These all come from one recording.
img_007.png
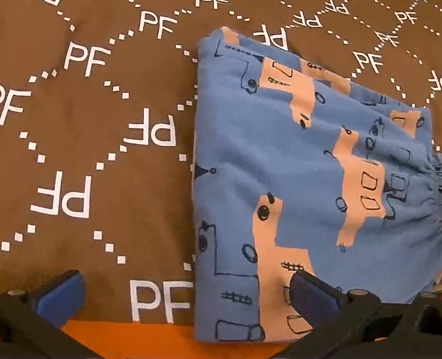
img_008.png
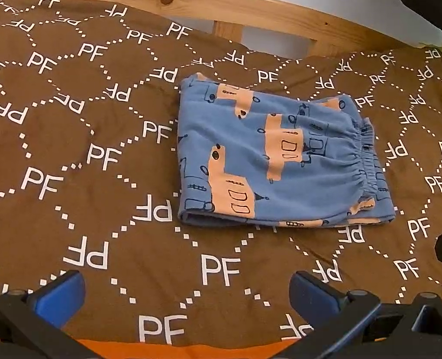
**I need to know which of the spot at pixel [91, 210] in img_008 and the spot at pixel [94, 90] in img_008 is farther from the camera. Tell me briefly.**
The spot at pixel [94, 90] in img_008.

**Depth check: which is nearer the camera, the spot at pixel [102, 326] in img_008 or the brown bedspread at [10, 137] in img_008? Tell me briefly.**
That's the spot at pixel [102, 326] in img_008.

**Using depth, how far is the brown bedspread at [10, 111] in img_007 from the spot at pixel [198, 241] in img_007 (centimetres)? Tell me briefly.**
Estimated: 13.4 centimeters.

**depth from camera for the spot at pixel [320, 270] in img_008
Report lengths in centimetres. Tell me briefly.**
That's 26.9 centimeters.

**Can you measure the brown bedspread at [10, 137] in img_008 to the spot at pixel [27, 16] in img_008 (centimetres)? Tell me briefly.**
Approximately 22.9 centimeters.

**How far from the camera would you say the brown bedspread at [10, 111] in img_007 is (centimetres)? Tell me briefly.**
About 15.8 centimeters from the camera.

